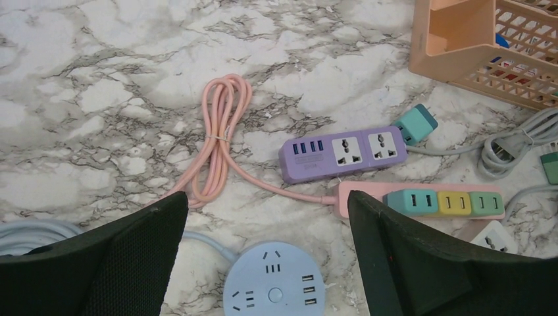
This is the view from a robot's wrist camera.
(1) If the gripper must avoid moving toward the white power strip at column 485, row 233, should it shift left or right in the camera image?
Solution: Left.
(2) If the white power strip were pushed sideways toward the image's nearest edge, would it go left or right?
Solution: Right.
